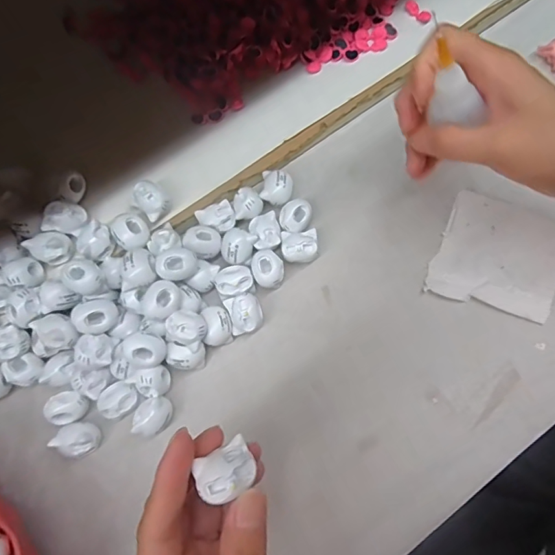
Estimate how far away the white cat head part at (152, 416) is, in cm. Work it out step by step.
Endpoints: (132, 415), (172, 415)
True size ≈ 2.5 cm
Apparent size = 172 − 132 = 40 px
Focal length ≈ 450 px
Depth = focal length × true size / apparent size = 450 × 2.5 / 40 = 28.1 cm
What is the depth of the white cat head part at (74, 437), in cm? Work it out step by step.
Endpoints: (47, 446), (99, 428)
True size ≈ 3.4 cm
Apparent size = √((99 − 47)² + (446 − 428)²) = 55 px
Depth = focal length × true size / apparent size = 450 × 3.4 / 55 = 27.8 cm
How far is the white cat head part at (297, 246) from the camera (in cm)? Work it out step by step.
Endpoints: (280, 246), (318, 246)
True size ≈ 2.6 cm
Apparent size = 318 − 280 = 38 px
Depth = focal length × true size / apparent size = 450 × 2.6 / 38 = 30.8 cm
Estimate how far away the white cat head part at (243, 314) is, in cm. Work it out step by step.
Endpoints: (238, 295), (251, 333)
True size ≈ 2.7 cm
Apparent size = √((251 − 238)² + (333 − 295)²) = 40 px
Depth = focal length × true size / apparent size = 450 × 2.7 / 40 = 30.4 cm
